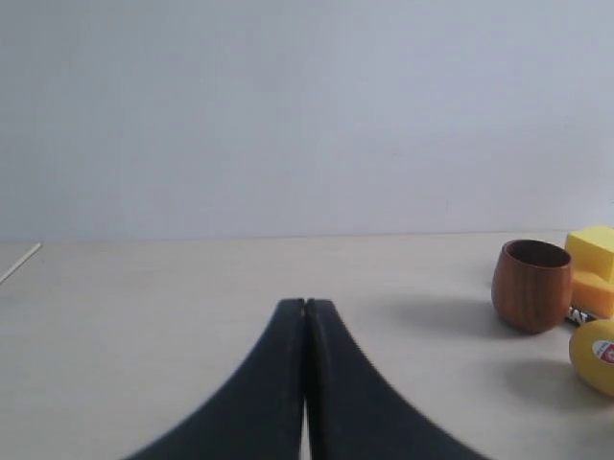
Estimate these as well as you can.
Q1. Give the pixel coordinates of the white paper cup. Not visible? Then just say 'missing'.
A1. missing

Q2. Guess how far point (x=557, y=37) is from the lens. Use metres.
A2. about 0.605 m

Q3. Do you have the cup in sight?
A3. yes

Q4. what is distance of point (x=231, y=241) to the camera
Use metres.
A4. about 0.697 m

